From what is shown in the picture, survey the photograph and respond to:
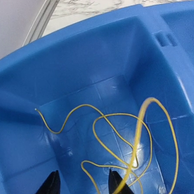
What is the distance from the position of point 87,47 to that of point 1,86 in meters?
0.082

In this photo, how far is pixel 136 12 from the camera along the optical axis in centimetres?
9.6

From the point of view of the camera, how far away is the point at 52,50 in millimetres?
100

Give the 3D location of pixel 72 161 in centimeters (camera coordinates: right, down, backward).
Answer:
(-3.1, 8.3, -17.7)

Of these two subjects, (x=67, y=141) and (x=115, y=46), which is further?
(x=67, y=141)

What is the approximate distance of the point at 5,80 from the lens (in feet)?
0.347

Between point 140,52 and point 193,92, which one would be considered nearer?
point 193,92

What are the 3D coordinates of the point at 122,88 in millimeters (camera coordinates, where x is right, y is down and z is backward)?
(34, -11, -195)

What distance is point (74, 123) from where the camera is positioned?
0.189 m

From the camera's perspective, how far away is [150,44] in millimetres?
98

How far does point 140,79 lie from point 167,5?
78 millimetres

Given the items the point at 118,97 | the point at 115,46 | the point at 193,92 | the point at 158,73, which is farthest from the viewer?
the point at 118,97

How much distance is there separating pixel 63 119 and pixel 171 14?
6.82 inches

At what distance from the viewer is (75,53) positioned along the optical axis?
0.114 meters

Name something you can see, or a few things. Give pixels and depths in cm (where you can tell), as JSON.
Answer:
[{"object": "blue bin", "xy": [72, 59], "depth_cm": 12.3}, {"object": "separate yellow wire", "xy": [113, 127]}]

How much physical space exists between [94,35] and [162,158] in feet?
0.487

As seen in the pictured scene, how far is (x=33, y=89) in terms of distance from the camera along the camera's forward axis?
0.145 metres

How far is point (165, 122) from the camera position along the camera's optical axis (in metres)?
0.122
